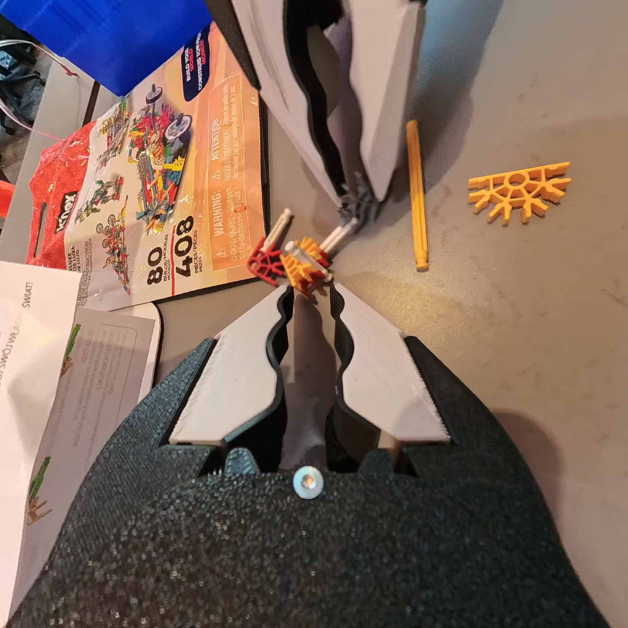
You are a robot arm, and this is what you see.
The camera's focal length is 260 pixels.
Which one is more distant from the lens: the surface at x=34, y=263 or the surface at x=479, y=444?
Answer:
The surface at x=34, y=263.
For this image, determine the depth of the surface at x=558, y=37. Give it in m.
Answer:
Roughly 0.130 metres.
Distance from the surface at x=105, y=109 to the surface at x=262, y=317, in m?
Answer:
Roughly 0.401 metres.
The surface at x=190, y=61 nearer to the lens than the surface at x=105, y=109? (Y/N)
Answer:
Y.
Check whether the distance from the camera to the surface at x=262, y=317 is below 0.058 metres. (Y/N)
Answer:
N.
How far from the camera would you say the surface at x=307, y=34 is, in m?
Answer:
Roughly 0.117 metres.
